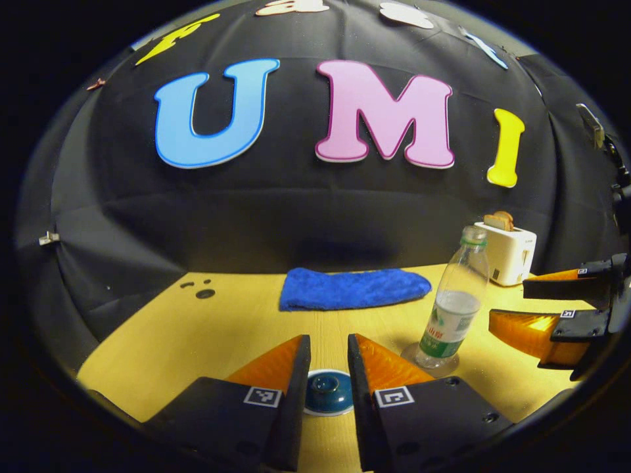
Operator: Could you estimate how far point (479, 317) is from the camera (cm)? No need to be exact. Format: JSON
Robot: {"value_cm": 30}
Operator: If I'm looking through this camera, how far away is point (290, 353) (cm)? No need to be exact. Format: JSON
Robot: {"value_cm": 11}
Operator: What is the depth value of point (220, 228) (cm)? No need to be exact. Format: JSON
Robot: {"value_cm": 50}
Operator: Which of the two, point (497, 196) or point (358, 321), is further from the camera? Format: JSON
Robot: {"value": "point (497, 196)"}
